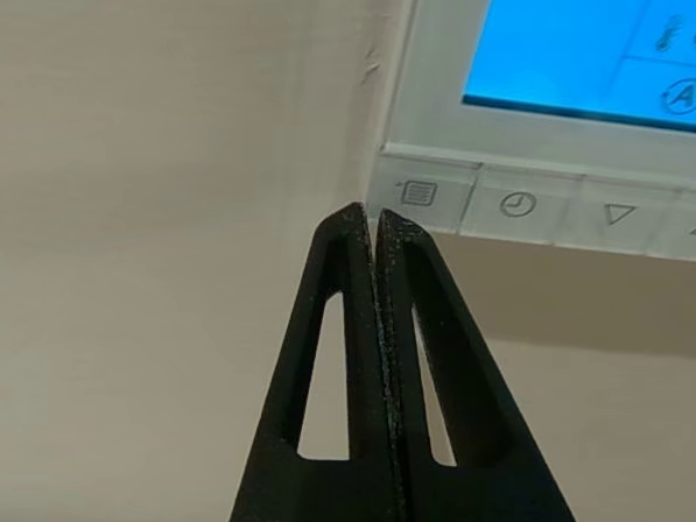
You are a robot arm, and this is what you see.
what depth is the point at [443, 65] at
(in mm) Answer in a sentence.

The point at [443, 65] appears at a camera distance of 105 mm.

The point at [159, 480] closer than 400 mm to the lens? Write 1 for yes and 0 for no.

1

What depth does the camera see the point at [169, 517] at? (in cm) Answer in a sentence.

The depth of the point at [169, 517] is 22.7 cm.

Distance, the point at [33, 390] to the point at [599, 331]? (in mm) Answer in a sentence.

The Euclidean distance from the point at [33, 390] to the point at [599, 331] measures 135 mm.

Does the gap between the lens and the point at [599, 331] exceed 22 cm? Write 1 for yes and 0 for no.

0

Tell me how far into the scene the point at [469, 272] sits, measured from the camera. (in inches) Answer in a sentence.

The point at [469, 272] lies at roughly 6.1 in from the camera.

